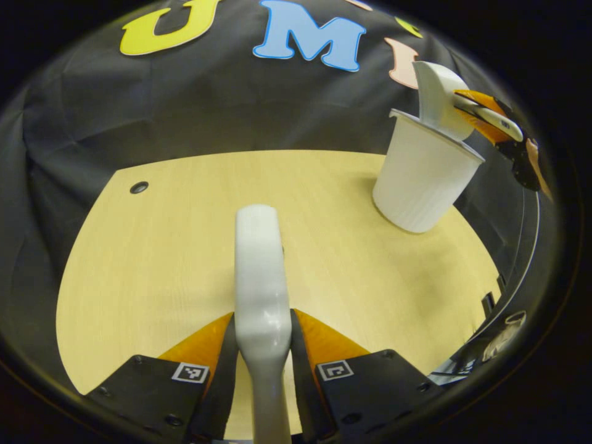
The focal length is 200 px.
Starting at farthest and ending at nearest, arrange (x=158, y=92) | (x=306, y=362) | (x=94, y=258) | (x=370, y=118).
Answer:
(x=370, y=118), (x=158, y=92), (x=94, y=258), (x=306, y=362)

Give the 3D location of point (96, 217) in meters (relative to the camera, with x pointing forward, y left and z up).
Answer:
(0.272, 0.443, 0.014)

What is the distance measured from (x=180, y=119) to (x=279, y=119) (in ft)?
0.913

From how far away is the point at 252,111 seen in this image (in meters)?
0.453

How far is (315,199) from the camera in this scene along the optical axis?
413 mm

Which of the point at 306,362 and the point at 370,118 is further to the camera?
the point at 370,118

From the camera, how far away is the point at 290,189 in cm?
42.5

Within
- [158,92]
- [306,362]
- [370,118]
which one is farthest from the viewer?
[370,118]

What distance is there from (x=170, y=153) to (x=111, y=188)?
0.685 ft

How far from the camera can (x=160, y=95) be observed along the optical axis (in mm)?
312

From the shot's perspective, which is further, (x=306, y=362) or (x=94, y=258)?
(x=94, y=258)

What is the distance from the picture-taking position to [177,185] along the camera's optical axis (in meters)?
0.386

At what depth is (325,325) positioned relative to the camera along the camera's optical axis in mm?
115

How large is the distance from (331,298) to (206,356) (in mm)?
216

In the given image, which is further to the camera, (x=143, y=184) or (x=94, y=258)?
(x=143, y=184)

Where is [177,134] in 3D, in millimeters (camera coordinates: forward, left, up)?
(420, 313, 282)

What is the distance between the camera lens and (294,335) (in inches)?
4.10

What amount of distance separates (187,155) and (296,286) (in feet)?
1.644

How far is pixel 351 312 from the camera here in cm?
24.7

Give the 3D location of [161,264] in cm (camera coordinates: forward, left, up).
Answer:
(24.5, 20.4, -7.6)

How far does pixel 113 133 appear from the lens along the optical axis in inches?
12.37

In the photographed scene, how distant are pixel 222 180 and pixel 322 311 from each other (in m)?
0.366

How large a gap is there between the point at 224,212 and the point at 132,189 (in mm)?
277
